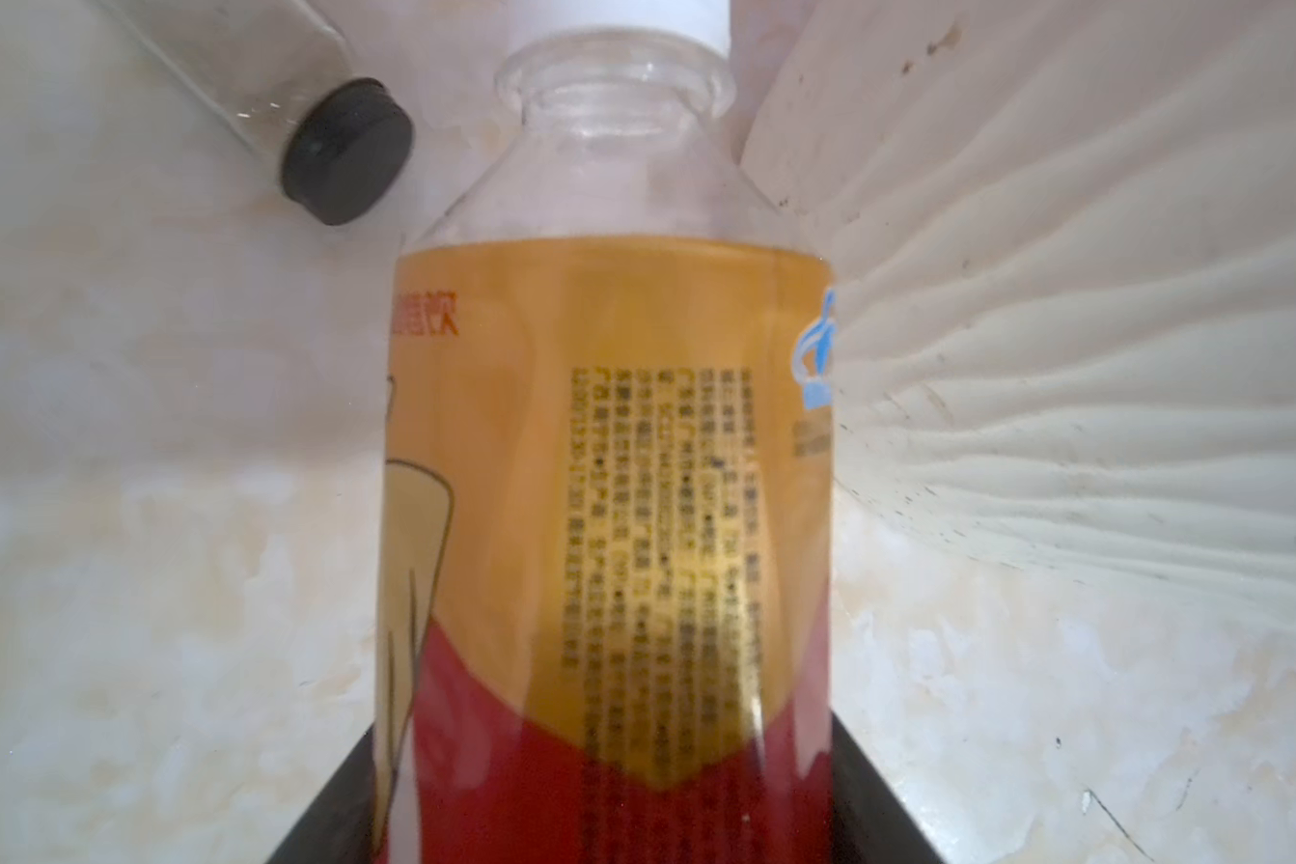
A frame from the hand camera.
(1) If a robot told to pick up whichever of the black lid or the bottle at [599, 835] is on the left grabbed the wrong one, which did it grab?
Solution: the bottle
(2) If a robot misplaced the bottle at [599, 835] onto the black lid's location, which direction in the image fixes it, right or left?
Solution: right
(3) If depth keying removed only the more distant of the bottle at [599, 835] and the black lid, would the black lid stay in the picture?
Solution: no
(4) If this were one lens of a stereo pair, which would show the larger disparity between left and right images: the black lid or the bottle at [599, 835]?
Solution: the bottle
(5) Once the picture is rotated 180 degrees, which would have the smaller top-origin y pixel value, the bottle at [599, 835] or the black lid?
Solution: the bottle
